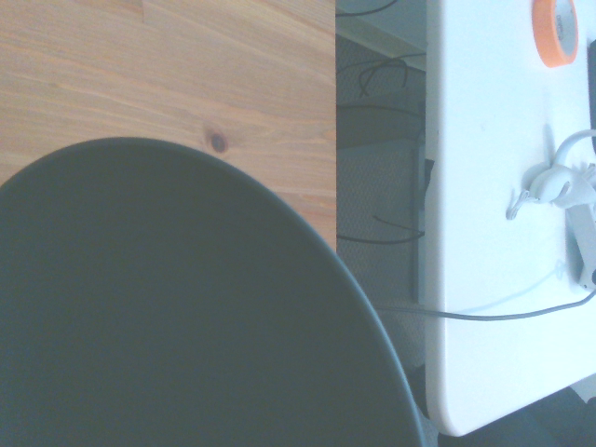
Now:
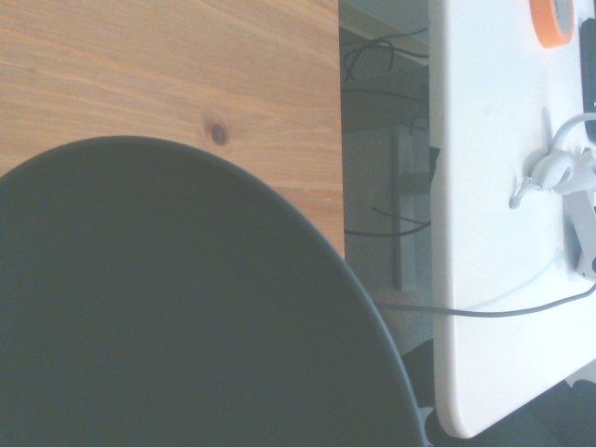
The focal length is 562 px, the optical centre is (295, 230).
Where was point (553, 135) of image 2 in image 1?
[555, 150]
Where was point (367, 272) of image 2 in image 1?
[384, 284]
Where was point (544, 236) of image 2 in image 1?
[544, 247]
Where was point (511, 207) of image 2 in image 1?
[508, 218]
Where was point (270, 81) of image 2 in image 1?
[268, 96]
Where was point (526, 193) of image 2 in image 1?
[523, 205]
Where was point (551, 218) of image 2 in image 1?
[552, 231]
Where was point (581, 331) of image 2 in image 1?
[584, 343]
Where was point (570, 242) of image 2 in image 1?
[573, 255]
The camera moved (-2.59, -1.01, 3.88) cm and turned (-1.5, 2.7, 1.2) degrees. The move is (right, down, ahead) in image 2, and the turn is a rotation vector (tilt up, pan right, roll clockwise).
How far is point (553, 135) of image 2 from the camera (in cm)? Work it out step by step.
Match in image 1: (555, 150)
Lens distortion: small
Corrected for the turn = (555, 150) rotated by (1.5, -2.7, -1.2) degrees = (523, 132)
Shift in x = 523 − 553 = -30 px
Pixels from centre = 523 − 295 = 228 px
Depth = (focal length × move right − pixels from centre × move ahead) / shift = (562 × (-2.59) − 228 × 3.88) / (-30) = (-1455.58 − 884.64) / (-30) = -2340.22 / (-30) = 78.0 cm
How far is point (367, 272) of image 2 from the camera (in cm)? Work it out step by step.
Match in image 1: (384, 284)
Lens distortion: small
Corrected for the turn = (384, 284) rotated by (1.5, -2.7, -1.2) degrees = (358, 267)
Shift in x = 358 − 367 = -9 px, too small to triangulate
Depth ≈ 186.7 cm
